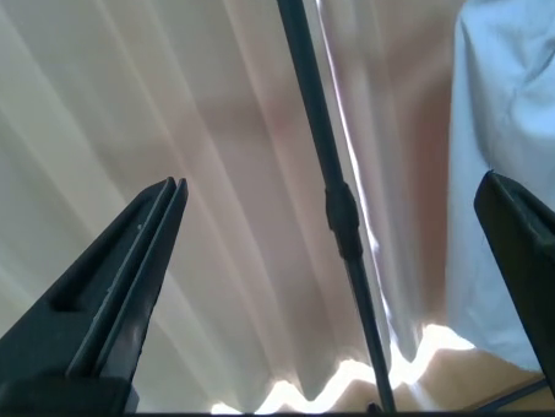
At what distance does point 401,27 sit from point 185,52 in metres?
0.305

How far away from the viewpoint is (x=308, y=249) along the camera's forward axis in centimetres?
74.7

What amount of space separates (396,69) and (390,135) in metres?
0.108

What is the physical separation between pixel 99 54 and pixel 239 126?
0.652ft

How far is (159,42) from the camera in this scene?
19.89 inches

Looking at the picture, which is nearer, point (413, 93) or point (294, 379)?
point (413, 93)

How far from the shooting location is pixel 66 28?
47.4 cm

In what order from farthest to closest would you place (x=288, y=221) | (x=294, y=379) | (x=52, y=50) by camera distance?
(x=294, y=379) > (x=288, y=221) > (x=52, y=50)

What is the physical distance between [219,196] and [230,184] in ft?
0.091

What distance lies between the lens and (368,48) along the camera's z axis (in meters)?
0.560

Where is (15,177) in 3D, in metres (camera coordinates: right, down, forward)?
(-0.358, -0.043, 0.560)

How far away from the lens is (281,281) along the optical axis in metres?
0.773

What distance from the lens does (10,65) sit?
0.485 meters

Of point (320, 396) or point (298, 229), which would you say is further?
point (320, 396)

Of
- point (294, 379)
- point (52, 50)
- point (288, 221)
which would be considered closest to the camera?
point (52, 50)

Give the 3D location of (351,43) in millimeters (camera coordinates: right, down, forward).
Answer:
(105, -234, 552)

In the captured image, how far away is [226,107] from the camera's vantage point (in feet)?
1.859

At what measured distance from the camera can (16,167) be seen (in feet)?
1.815

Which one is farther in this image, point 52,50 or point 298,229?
point 298,229

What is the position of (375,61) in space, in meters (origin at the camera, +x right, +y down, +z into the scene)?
(0.145, -0.216, 0.572)

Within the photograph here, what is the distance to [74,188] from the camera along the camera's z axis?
22.97 inches

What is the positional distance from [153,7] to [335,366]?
85.6 cm

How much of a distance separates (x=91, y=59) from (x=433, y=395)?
3.383 ft
